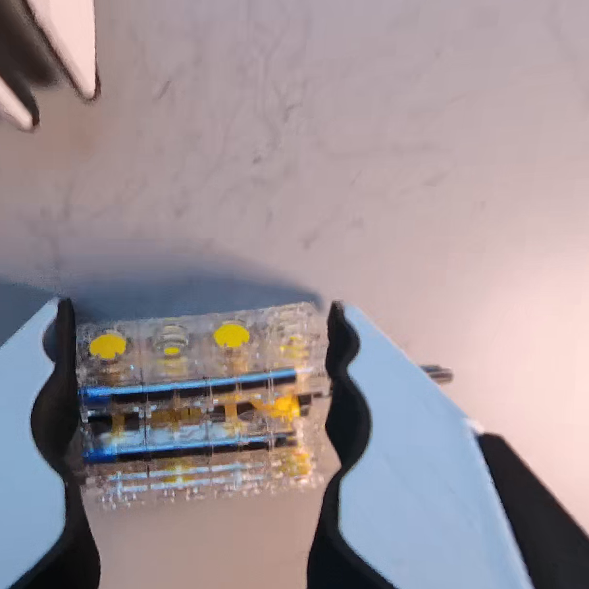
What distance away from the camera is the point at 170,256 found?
0.491 ft

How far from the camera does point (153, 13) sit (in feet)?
0.470

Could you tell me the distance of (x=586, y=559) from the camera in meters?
0.074

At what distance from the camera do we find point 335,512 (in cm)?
7.5

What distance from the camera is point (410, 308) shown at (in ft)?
0.549

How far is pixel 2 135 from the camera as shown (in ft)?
0.448

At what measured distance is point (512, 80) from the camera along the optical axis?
16.7 centimetres

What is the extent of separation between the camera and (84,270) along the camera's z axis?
14.4 cm

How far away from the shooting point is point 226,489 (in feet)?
0.446
